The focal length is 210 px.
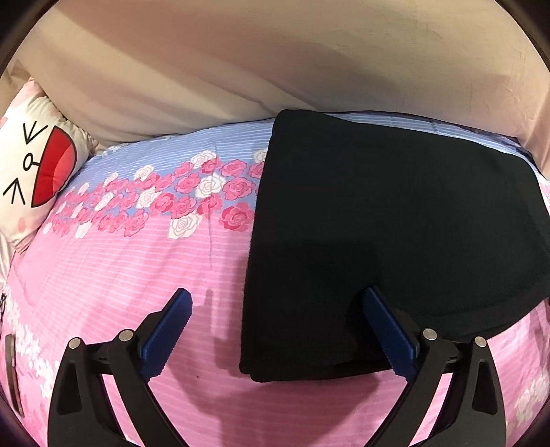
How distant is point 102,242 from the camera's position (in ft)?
0.611

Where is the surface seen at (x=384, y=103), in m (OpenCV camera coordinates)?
(0.152, -0.174, 0.221)

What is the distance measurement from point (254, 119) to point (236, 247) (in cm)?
21.8

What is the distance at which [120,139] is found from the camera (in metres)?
0.325

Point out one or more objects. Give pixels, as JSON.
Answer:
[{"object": "white cartoon-face pillow", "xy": [38, 172]}]

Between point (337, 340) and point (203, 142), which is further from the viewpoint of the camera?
point (203, 142)

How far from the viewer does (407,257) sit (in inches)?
4.64

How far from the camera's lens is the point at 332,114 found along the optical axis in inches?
10.01

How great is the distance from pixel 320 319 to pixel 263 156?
175 mm

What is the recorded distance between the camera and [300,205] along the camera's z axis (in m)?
0.148

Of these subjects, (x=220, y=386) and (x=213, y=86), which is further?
(x=213, y=86)

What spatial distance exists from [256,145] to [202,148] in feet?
0.263

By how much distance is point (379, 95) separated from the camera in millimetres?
211

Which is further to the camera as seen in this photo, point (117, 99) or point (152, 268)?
point (117, 99)

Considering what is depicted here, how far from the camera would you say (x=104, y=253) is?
17.6cm

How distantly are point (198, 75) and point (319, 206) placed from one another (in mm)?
245

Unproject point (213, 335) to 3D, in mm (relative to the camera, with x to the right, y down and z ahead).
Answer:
(-39, 68, 121)

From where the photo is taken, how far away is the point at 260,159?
216mm
